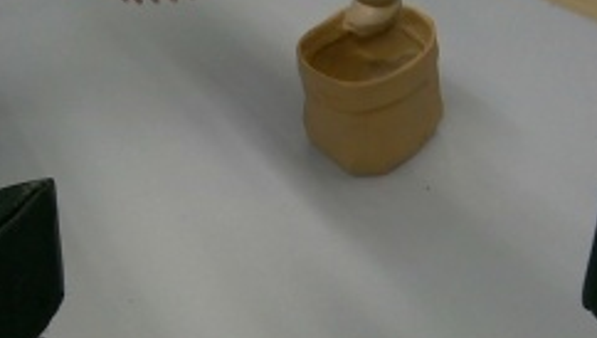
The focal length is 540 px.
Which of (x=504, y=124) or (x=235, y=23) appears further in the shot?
(x=235, y=23)

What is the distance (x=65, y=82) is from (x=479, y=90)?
0.313 meters

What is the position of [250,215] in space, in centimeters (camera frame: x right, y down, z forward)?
(-2.9, 2.8, 31.9)

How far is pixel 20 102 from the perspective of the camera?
40.8cm

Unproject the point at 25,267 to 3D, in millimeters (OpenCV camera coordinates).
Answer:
(-39, 14, 75)

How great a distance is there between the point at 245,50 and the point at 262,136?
0.096m

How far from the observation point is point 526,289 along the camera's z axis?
0.275 meters

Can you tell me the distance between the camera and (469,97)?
362 mm

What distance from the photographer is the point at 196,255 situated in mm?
306

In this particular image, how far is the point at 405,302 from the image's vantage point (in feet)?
0.908

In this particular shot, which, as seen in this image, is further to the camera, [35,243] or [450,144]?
[450,144]

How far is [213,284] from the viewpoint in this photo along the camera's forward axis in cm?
29.3

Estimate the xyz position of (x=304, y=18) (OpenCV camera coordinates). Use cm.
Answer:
(0.4, -12.3, 43.7)

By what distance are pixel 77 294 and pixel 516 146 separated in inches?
10.72

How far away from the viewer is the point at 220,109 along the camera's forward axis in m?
0.380

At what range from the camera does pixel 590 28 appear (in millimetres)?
394

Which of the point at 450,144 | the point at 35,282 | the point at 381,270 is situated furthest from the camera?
the point at 450,144

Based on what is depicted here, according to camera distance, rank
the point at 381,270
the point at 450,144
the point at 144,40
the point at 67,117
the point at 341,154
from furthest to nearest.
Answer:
the point at 144,40, the point at 67,117, the point at 450,144, the point at 341,154, the point at 381,270

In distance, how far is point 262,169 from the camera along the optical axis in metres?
0.341

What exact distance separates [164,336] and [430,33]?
0.701 ft

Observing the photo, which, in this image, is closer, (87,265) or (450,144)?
(87,265)

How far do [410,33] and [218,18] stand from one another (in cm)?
19.9

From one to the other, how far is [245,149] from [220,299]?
0.350 ft
